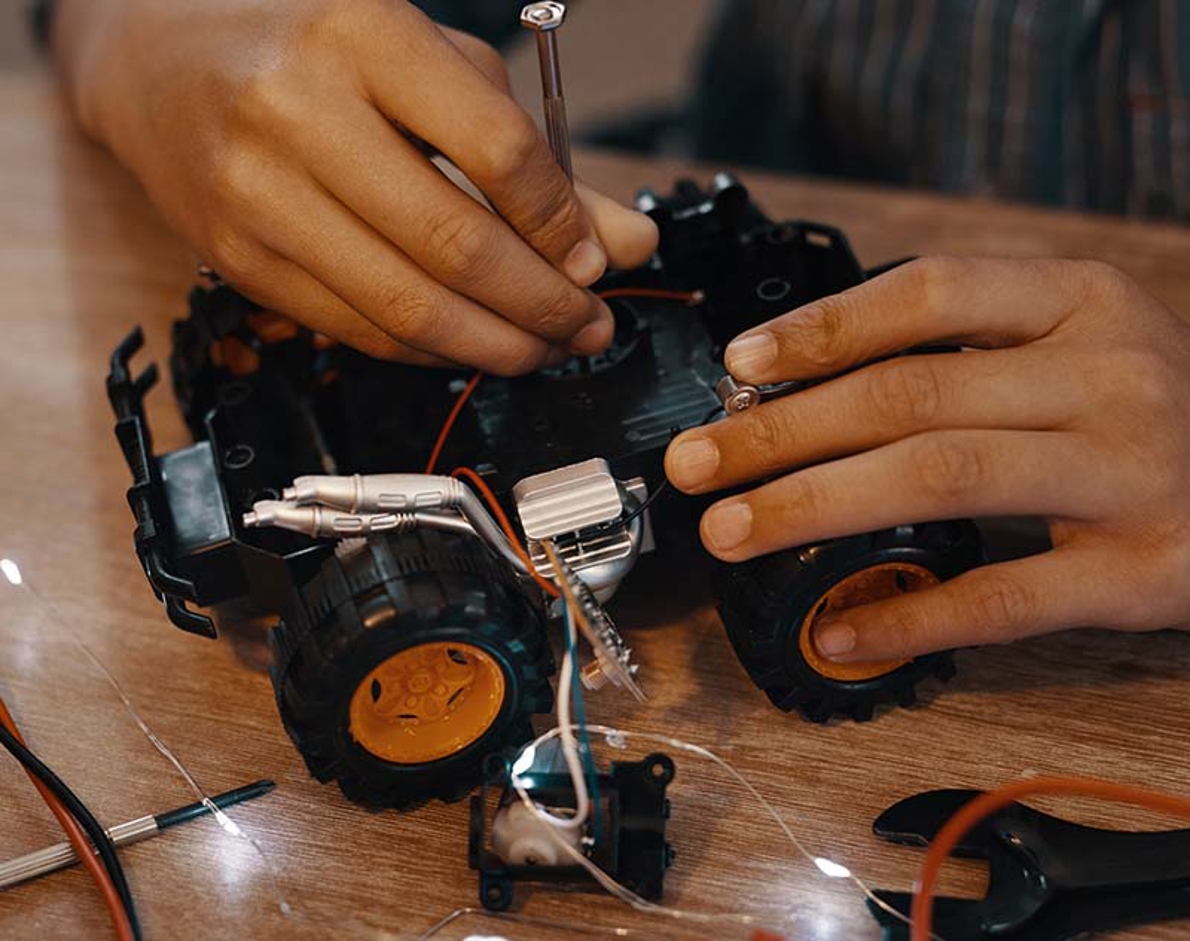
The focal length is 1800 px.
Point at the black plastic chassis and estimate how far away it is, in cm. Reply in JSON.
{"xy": [417, 402], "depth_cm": 39.0}
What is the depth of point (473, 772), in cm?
35.1
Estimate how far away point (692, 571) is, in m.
0.401
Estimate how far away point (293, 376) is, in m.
0.413
